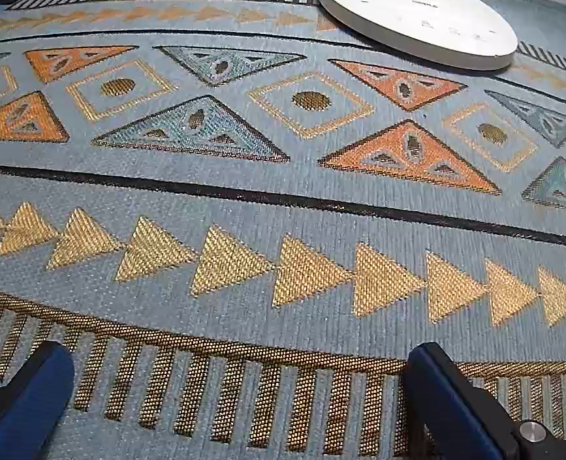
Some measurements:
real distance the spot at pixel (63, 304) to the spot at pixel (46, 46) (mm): 198
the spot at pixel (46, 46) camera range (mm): 215
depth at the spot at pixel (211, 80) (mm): 194
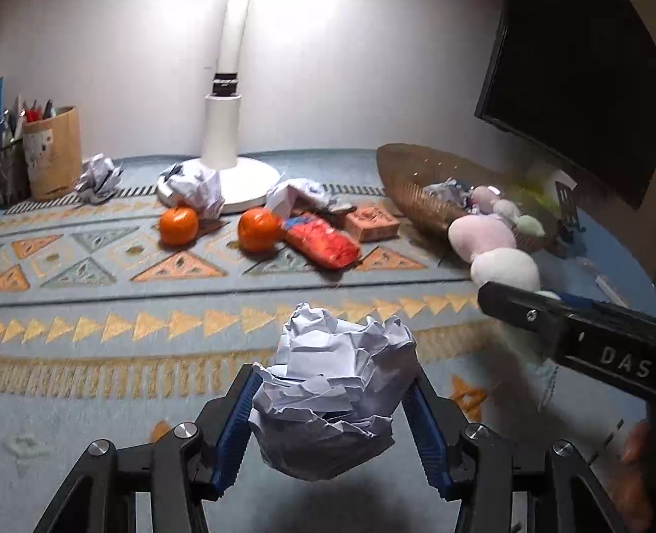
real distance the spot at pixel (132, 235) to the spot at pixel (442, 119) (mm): 524
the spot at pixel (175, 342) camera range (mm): 188
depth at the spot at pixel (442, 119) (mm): 500
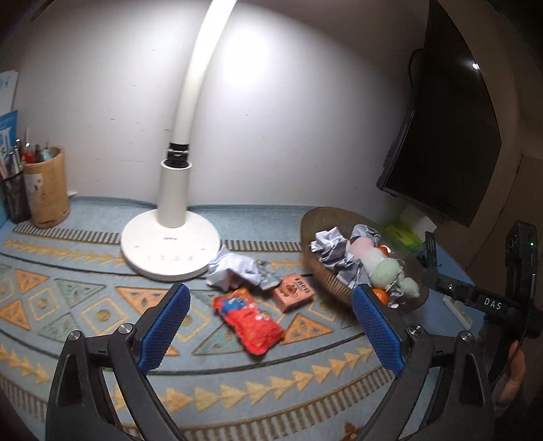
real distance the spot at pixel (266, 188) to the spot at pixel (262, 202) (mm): 30
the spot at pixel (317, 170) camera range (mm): 425
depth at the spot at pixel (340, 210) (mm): 431
